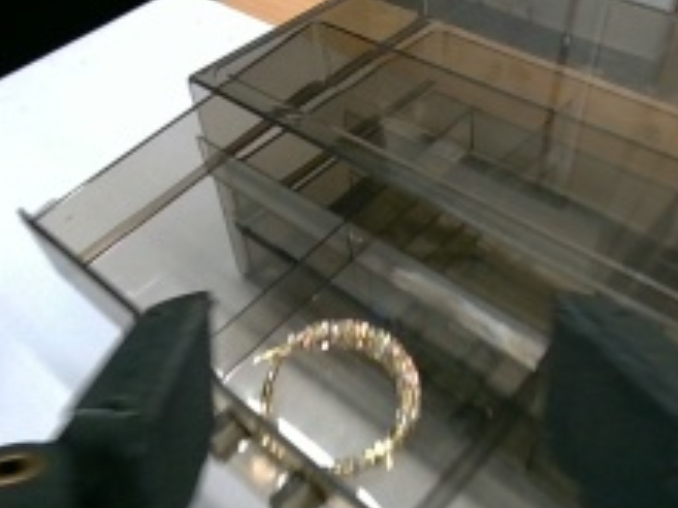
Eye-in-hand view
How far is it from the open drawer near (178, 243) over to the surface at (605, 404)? roughly 19.8 cm
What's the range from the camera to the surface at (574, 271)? roughly 16.2 cm
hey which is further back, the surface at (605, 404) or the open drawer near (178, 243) the open drawer near (178, 243)
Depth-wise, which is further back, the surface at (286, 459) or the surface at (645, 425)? the surface at (286, 459)
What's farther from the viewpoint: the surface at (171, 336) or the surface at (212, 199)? the surface at (212, 199)
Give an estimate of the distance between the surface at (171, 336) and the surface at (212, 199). roughly 17.5 cm
